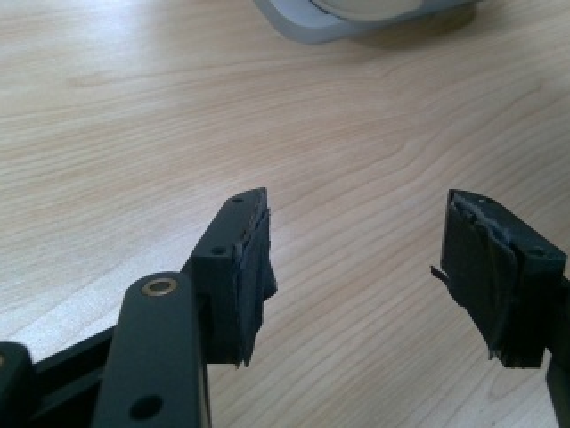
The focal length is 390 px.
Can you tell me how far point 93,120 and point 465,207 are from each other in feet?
0.547

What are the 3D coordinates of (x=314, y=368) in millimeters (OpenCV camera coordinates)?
(12, 63, 158)

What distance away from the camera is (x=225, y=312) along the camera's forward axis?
0.077 metres

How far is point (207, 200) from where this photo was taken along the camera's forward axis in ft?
0.591

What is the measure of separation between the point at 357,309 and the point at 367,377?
29 mm

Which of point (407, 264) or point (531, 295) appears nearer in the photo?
point (531, 295)

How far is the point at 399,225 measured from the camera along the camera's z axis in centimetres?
19.8

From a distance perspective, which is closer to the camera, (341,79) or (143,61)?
(143,61)

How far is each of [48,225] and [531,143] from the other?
0.933 ft

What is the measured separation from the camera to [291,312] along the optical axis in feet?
0.546

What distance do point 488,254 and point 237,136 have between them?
0.479ft

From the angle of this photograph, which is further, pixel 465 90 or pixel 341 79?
pixel 465 90

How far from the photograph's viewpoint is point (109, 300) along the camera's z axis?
15.3 centimetres

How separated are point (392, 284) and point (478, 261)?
10.2cm

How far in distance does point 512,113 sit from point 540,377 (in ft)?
0.582

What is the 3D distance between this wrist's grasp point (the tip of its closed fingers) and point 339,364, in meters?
0.080

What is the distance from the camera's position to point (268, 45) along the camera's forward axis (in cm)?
23.2

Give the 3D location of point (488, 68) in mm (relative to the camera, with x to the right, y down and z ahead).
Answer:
(154, -110, 278)

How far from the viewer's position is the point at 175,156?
0.186 m

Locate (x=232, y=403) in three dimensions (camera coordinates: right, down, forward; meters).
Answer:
(-0.019, 0.071, 0.147)

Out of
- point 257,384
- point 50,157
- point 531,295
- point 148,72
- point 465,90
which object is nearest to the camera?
point 531,295

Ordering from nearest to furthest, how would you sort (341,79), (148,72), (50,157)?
(50,157) < (148,72) < (341,79)

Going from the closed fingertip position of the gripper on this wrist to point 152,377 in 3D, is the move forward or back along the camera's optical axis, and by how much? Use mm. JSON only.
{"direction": "back", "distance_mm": 57}

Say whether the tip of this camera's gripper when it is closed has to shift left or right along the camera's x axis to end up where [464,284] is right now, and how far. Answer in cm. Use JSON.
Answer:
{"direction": "right", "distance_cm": 2.4}

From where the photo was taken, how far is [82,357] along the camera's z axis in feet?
0.226

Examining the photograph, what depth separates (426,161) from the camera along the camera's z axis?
0.222m

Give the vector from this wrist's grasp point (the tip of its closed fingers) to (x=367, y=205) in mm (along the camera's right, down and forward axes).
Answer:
(24, -6, 89)
